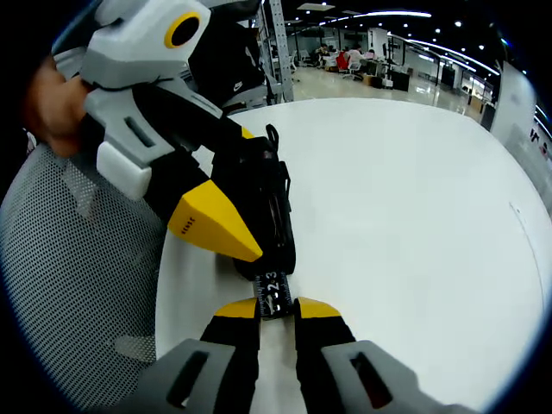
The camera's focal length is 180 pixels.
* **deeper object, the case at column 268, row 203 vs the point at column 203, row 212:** The case at column 268, row 203.
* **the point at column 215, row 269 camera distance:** 15.0 centimeters.
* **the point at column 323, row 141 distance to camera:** 25.8 centimeters.
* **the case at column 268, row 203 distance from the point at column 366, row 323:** 11.1 centimeters.
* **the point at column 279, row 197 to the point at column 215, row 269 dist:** 9.4 centimeters.
